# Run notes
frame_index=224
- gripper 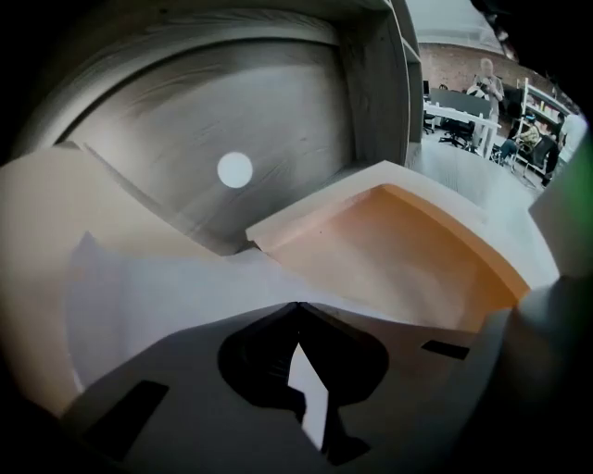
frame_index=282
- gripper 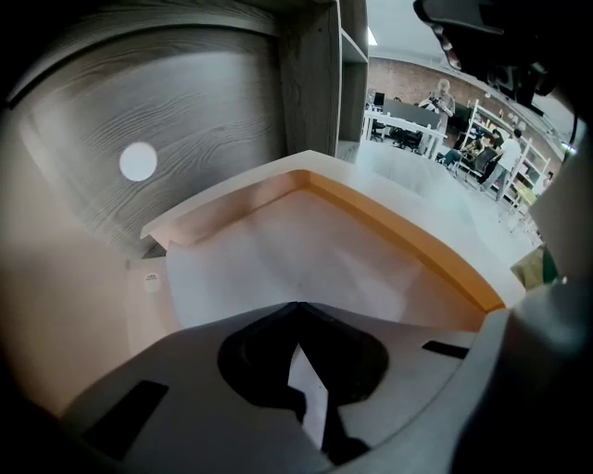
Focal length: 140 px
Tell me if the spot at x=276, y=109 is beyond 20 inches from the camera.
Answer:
no
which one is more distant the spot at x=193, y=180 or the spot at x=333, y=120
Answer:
The spot at x=333, y=120 is the more distant one.
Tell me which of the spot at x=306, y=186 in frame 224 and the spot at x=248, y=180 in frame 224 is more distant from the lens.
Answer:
The spot at x=306, y=186 in frame 224 is deeper.
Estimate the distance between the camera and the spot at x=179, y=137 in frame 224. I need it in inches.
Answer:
About 4.5 inches.
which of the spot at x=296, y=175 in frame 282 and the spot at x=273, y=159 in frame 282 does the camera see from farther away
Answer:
It's the spot at x=273, y=159 in frame 282.
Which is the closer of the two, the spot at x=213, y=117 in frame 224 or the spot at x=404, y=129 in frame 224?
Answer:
I'd say the spot at x=213, y=117 in frame 224.
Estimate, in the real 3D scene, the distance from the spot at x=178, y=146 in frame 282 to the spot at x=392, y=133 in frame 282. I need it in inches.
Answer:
I'd say 169.5 inches.
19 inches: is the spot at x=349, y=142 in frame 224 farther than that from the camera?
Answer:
no
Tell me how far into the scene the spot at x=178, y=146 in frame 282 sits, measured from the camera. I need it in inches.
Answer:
I'd estimate 5.3 inches.
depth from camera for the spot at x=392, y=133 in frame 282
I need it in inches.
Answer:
I'd say 103.3 inches.
